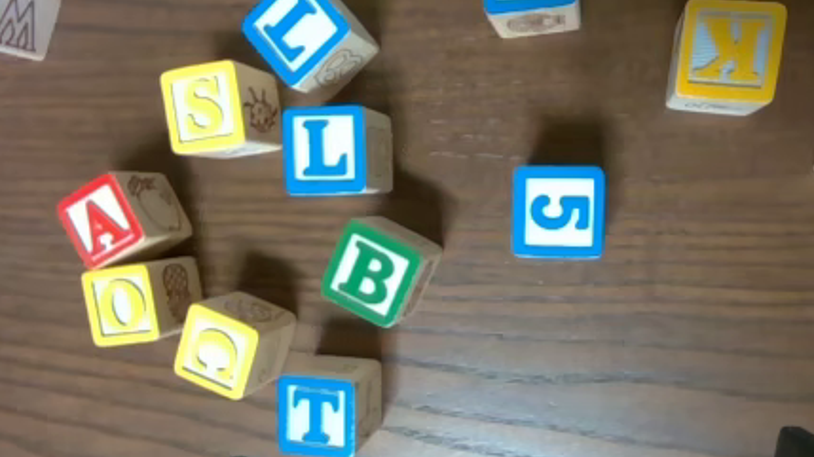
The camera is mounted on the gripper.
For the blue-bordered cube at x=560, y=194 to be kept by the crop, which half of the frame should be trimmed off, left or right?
Left
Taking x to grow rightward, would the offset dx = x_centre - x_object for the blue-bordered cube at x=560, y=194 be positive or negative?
Negative
